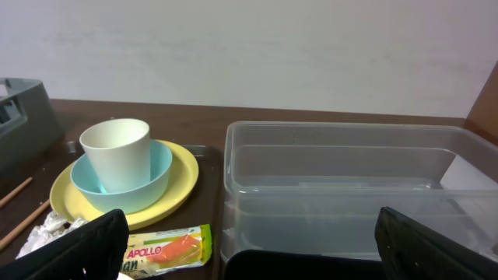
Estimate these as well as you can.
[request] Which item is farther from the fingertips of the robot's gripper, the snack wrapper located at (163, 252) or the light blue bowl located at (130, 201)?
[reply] light blue bowl
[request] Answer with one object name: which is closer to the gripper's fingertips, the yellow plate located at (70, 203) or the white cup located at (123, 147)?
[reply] white cup
